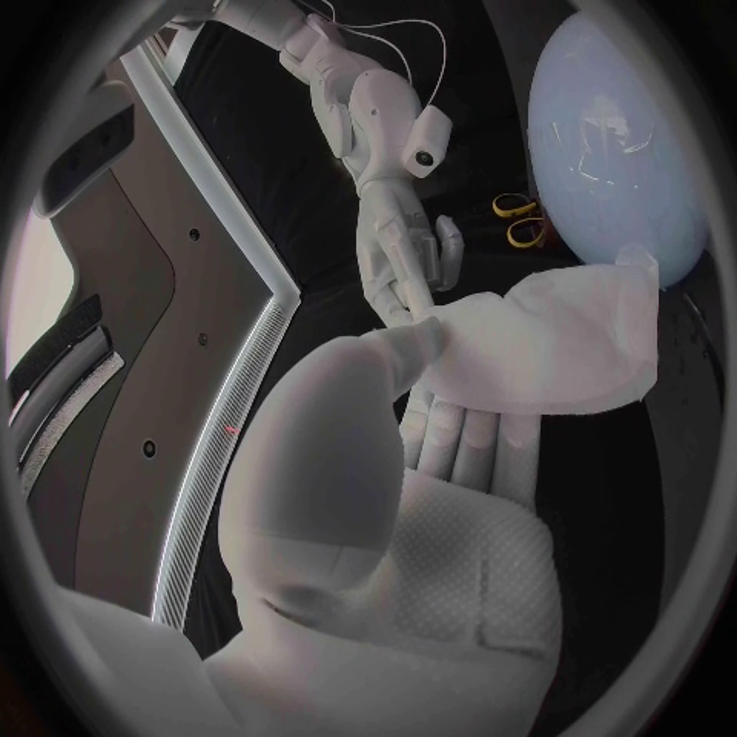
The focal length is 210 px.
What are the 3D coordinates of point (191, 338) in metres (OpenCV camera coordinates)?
(-1.016, -0.139, 0.920)

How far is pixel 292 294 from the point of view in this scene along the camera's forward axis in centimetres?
155.2

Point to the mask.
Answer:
(539, 346)

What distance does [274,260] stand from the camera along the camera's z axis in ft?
4.631

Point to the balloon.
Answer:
(614, 138)

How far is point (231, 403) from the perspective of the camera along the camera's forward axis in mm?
1099

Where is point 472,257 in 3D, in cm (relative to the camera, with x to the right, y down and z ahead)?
(49.0, -43.8, 89.8)

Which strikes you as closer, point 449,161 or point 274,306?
point 449,161

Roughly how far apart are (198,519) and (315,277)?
153.3cm

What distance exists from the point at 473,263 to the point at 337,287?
90.8 cm

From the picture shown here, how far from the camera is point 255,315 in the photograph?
4.233 ft

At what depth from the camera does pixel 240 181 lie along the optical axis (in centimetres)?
108.3

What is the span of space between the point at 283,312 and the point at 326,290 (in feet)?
1.152

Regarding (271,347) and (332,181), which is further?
(271,347)

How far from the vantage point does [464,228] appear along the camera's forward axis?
3.268 ft

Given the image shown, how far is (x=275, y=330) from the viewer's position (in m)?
1.405

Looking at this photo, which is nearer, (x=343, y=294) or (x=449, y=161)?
(x=449, y=161)

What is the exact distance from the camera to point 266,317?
1354 millimetres

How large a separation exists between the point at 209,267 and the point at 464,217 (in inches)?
60.07
